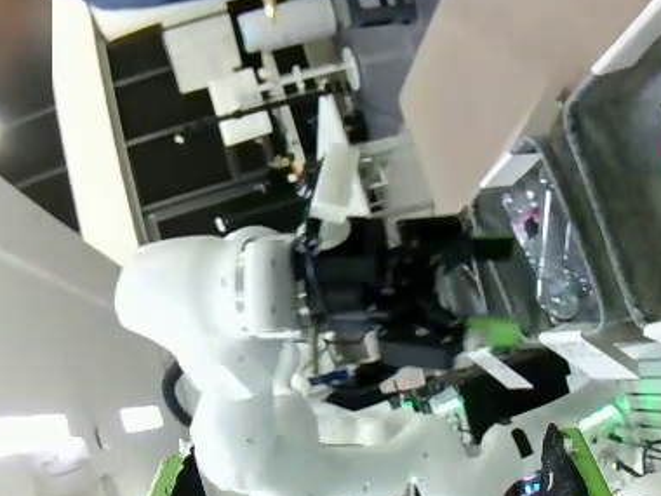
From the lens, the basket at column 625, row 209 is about 0.55 meters away.
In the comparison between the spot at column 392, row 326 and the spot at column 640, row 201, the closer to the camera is the spot at column 392, row 326.
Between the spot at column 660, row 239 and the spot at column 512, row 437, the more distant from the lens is the spot at column 512, row 437.
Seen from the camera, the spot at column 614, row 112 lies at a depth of 0.53 meters.
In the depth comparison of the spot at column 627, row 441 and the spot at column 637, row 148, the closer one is the spot at column 637, row 148.
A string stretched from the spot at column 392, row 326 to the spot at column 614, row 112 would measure 0.30 meters.
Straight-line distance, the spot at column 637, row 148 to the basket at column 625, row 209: 0.06 meters.
